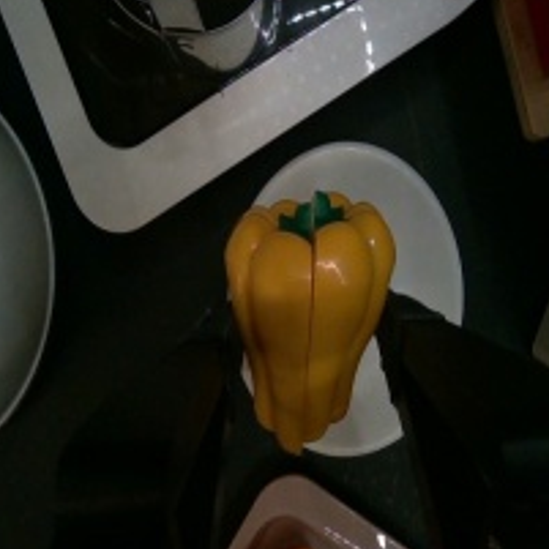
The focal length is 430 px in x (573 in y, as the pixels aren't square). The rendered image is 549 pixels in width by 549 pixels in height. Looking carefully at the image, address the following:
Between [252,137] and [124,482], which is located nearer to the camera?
[124,482]

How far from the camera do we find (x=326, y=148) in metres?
0.17

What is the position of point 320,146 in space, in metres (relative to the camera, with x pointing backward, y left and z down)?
(-0.183, -0.020, -0.041)

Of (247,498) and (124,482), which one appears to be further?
(247,498)

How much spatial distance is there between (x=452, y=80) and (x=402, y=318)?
10.8 cm

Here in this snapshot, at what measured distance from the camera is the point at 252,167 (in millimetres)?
182

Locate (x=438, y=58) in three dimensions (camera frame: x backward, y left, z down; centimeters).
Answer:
(-18.5, -7.2, -7.1)

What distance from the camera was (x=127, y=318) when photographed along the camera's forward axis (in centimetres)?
18.0

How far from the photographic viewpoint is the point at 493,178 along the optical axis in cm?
18.5

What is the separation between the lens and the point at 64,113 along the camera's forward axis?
155mm

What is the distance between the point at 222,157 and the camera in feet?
0.52

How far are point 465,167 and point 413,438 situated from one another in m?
0.11

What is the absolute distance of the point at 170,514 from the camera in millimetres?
73

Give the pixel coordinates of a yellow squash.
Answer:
[310, 312]

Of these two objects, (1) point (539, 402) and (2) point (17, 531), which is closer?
(1) point (539, 402)

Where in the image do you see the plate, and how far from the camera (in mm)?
[416,230], 180 mm

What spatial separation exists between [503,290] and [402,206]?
5.5cm

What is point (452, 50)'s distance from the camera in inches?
7.27

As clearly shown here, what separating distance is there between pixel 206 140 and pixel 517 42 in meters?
0.14
